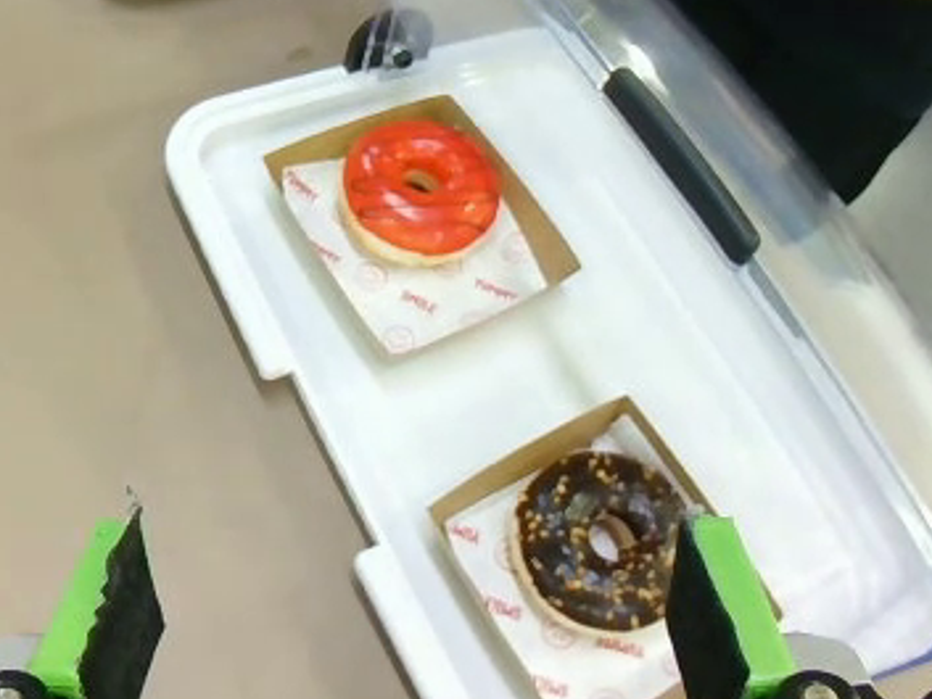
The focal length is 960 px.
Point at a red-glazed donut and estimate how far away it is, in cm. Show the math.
Position in the image: (423, 193)
Edge pixels: (344, 192), (500, 192)
Span in the image = 500 - 344 = 156 px
Actual span ≈ 8.7 cm
Depth = focal length × actual span / span in the image = 960 × 8.7 / 156 = 53.5 cm
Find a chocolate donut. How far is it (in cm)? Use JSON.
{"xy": [598, 515], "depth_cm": 44.1}
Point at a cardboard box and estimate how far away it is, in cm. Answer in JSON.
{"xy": [553, 254], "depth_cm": 53.4}
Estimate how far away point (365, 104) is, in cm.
58.3
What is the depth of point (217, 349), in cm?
49.5
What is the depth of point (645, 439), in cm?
47.1
